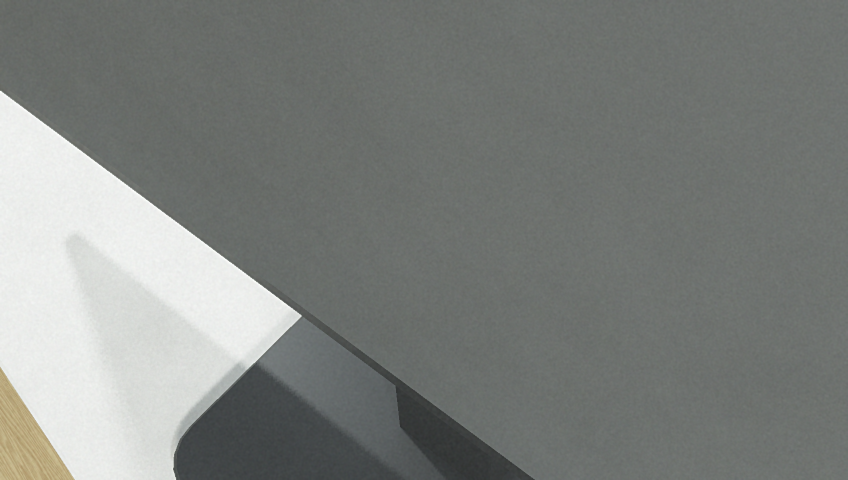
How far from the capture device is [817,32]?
6.54 inches

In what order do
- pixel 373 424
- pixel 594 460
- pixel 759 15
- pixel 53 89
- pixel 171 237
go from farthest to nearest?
1. pixel 171 237
2. pixel 373 424
3. pixel 53 89
4. pixel 594 460
5. pixel 759 15

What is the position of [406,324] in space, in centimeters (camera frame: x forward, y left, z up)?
(37.3, 0.6, -3.1)

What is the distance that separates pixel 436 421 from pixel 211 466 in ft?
0.383

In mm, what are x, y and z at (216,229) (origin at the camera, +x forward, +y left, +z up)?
(446, 92, 5)

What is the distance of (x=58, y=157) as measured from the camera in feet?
2.015

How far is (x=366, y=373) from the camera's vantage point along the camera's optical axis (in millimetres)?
515

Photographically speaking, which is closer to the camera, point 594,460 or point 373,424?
point 594,460

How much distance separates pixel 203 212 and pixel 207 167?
4.6cm

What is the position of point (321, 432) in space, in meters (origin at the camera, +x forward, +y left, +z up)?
(0.497, 0.050, -0.095)

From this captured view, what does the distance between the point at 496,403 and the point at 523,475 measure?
0.049 m

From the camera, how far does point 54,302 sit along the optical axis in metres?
0.556

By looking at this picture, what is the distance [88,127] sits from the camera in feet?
1.544

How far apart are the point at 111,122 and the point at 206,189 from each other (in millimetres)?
61

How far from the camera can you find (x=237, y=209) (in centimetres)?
41.1

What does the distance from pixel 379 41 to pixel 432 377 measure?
0.172m

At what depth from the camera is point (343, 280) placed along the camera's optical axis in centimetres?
38.5

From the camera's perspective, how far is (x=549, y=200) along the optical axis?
0.253 meters

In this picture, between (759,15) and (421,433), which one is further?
(421,433)

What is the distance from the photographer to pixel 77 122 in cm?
47.7

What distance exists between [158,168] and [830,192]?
32.0 cm

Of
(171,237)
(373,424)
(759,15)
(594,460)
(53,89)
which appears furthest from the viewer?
(171,237)

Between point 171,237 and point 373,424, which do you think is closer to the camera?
point 373,424
